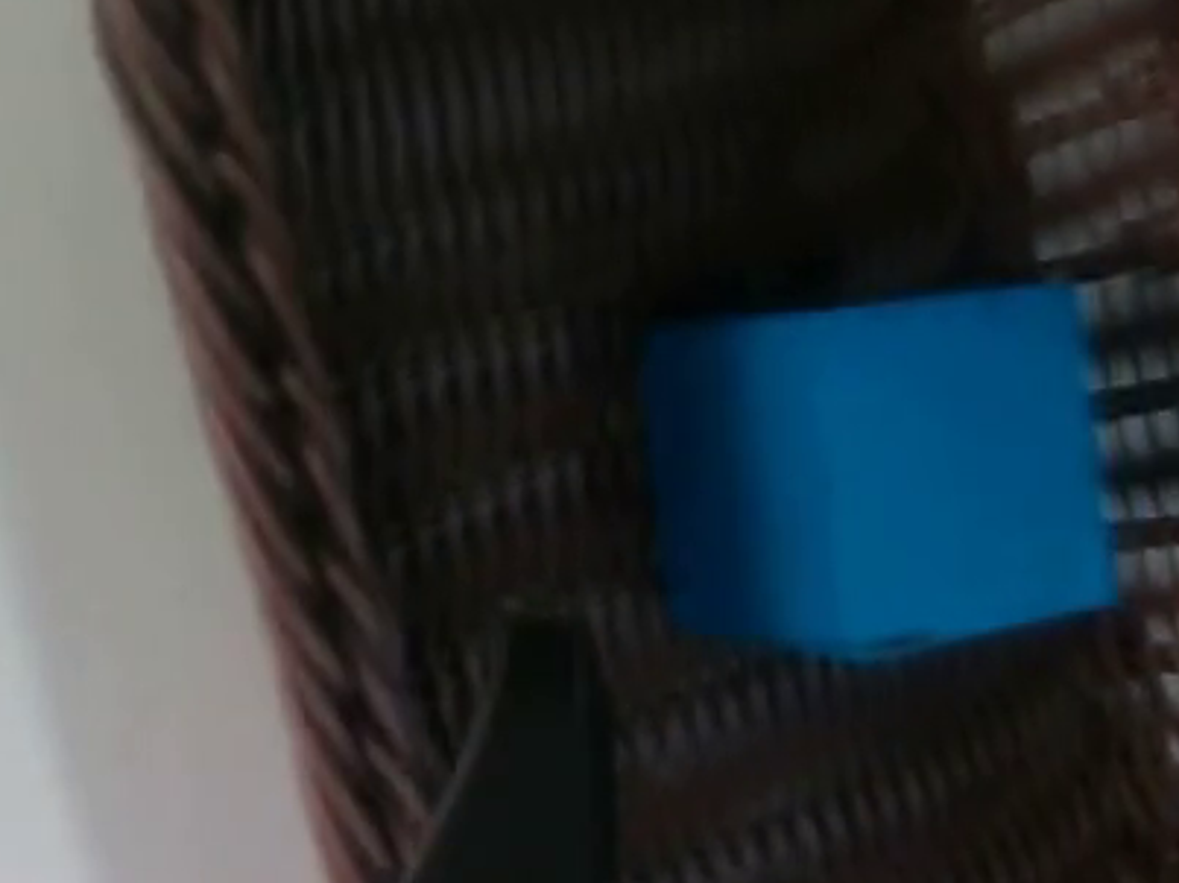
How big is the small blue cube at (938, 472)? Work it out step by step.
Actual span ≈ 6.8 cm
Edges: (656, 503), (1098, 455)
Span in the image = √((1098 - 656)² + (503 - 455)²) = 445 px
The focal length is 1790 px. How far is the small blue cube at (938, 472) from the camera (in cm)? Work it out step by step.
Distance from the camera = focal length × actual span / span in the image = 1790 × 6.8 / 445 = 27.4 cm
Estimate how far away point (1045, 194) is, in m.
0.33
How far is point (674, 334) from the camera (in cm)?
28.9
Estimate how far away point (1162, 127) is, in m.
0.31
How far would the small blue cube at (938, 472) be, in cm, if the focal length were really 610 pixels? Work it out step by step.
Distance from the camera = focal length × actual span / span in the image = 610 × 6.8 / 445 = 9.3 cm
